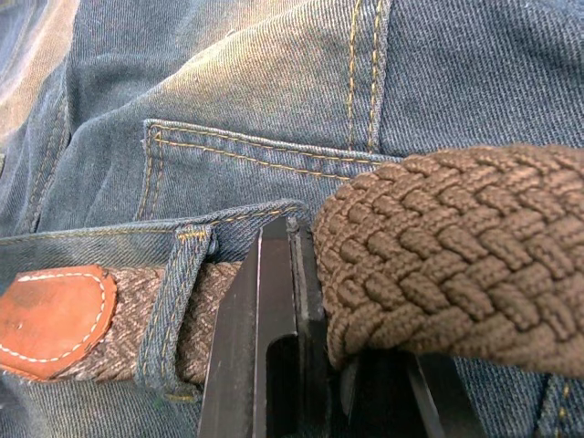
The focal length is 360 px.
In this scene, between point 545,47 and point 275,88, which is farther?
point 275,88

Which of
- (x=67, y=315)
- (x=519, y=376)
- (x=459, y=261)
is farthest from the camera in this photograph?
(x=67, y=315)

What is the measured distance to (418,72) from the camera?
94mm

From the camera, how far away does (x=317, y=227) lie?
0.254 ft

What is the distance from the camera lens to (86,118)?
0.179 meters

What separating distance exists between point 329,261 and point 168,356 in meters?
0.048

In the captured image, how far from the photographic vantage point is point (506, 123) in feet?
0.286

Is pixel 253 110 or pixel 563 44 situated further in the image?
pixel 253 110

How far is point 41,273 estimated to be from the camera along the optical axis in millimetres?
115

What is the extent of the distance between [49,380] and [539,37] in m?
0.147

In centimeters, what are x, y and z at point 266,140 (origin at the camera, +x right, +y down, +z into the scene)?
(-0.7, -2.2, 11.3)

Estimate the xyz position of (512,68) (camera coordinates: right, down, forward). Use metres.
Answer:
(0.053, -0.033, 0.084)

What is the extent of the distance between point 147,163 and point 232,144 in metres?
0.039

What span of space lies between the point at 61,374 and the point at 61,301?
21 millimetres

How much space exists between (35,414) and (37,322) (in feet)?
0.131

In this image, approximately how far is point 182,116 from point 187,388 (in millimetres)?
90

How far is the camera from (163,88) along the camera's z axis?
5.29 inches

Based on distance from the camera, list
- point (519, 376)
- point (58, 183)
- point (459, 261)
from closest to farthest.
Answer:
point (459, 261) → point (519, 376) → point (58, 183)

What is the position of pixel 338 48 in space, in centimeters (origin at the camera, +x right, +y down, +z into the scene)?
(1.5, -4.7, 10.4)

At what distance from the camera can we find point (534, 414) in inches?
2.96

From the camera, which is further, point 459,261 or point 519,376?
point 519,376

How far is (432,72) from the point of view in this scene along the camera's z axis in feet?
0.305

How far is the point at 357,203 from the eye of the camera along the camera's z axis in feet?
0.224
